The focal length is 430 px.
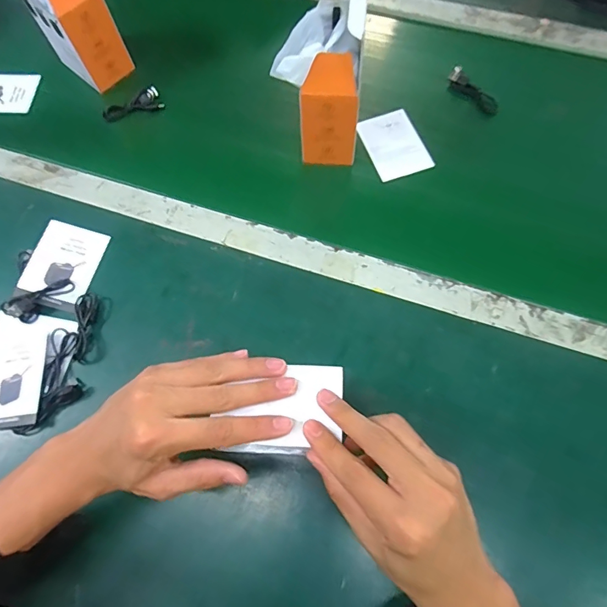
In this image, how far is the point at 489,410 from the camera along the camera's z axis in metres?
0.424

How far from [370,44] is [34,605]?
0.743m

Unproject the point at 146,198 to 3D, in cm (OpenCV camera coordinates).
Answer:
(-19.2, -12.8, 52.4)

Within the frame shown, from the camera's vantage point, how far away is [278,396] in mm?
310

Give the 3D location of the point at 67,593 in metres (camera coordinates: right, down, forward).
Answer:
(-0.204, 0.250, 0.370)

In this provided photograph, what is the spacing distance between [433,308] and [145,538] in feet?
1.181

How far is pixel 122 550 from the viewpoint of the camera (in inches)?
15.20

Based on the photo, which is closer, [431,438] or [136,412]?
[136,412]

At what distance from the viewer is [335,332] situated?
456 millimetres

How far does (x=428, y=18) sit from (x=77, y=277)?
1.967ft

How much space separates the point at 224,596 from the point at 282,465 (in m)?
0.116

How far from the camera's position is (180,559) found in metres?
0.383

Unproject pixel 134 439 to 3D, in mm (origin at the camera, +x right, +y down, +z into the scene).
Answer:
(-111, 89, 282)

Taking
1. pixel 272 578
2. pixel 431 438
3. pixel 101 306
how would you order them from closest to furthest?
1. pixel 272 578
2. pixel 431 438
3. pixel 101 306

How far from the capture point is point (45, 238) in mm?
490

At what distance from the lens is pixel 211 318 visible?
0.465 m

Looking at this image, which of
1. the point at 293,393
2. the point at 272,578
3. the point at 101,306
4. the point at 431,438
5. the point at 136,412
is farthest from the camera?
the point at 101,306

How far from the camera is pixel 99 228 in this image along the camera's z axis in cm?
50.6

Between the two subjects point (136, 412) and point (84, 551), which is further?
point (84, 551)

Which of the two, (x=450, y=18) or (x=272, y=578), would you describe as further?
(x=450, y=18)

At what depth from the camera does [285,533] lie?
38.9cm

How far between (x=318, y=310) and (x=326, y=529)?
21.1 cm

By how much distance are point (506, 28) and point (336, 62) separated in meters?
0.350
